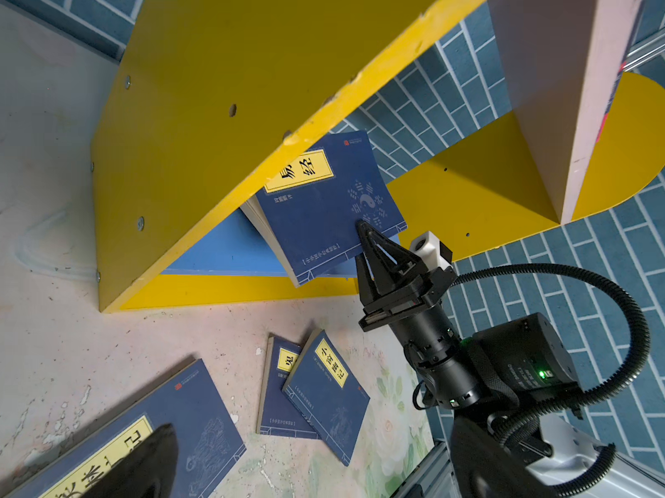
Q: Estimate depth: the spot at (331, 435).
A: 17.7 in
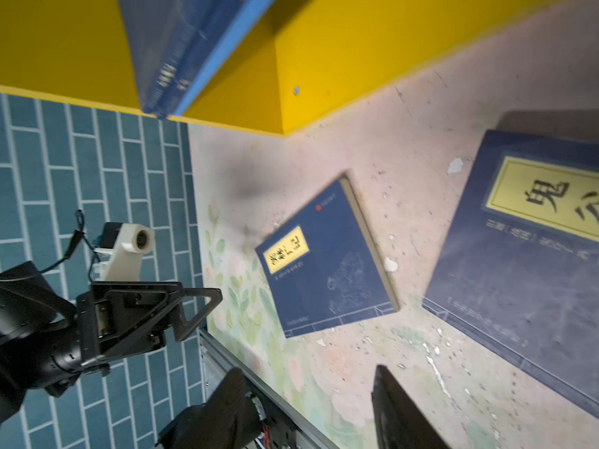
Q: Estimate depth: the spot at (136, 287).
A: 9.2 in
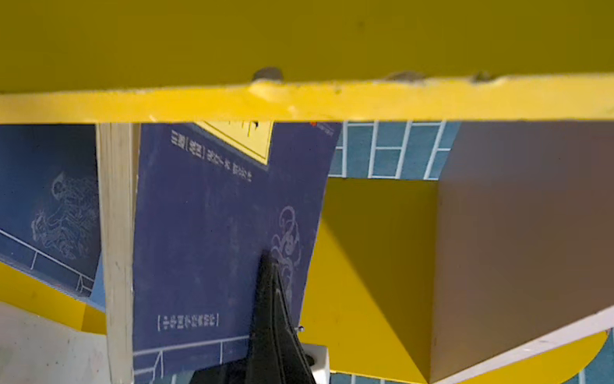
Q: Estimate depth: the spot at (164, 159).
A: 6.1 in
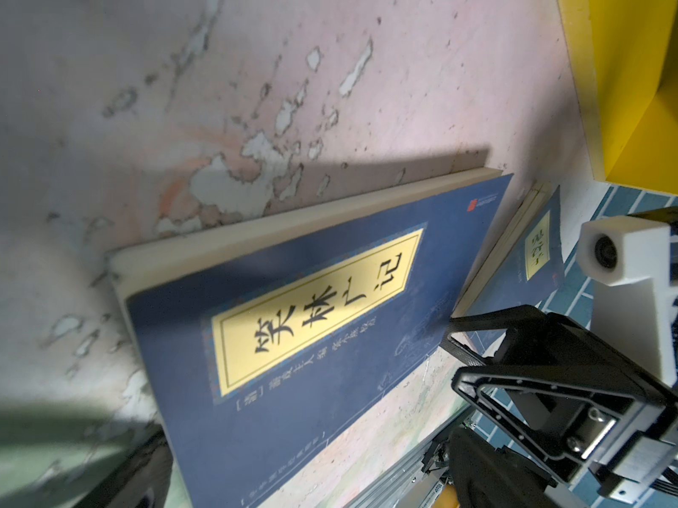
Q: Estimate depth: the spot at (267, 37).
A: 2.7 in
